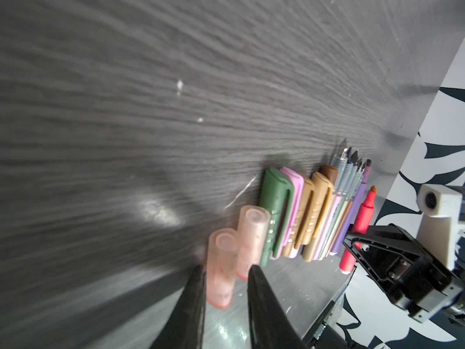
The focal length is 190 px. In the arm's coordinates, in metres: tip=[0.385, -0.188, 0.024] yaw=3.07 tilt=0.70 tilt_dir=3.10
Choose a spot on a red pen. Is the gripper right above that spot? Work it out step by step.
Red pen: at (365, 215)
Going straight down, the gripper lands at: (224, 279)
Error right in the picture ≈ 0.225 m
Error up in the picture ≈ -0.073 m (measured in the arm's xy plane; from this camera angle, the point appears above the landing spot)
Picture right, in the arm's axes = (cos(yaw), sin(yaw)) = (cos(3.07), sin(3.07)) = (-0.997, 0.072)
Picture up, in the arm's axes = (-sin(yaw), cos(yaw)) = (-0.072, -0.997)
Move = error right × picture right + error up × picture up = 0.225 × (-0.997, 0.072) + (-0.073) × (-0.072, -0.997) = (-0.219, 0.089) m
Goal = tip + move = (0.385, -0.188) + (-0.219, 0.089) = (0.166, -0.099) m
Length of the move = √((-0.219)² + 0.089²) = 0.236 m
Lined up (within 0.02 m)? 0.236 ≥ 0.02, so no
